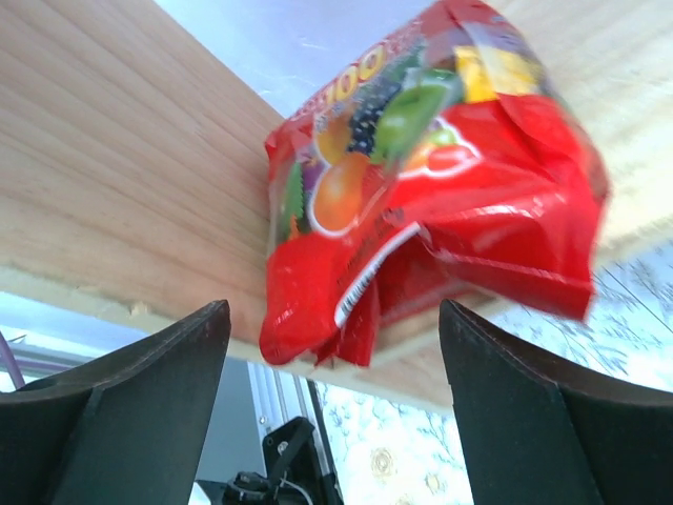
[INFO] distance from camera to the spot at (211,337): 12.9cm
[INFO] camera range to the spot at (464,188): 11.8cm
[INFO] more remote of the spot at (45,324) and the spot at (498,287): the spot at (45,324)
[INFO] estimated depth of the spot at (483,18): 16.4cm
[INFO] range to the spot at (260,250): 20.8cm
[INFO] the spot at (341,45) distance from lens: 38.8cm
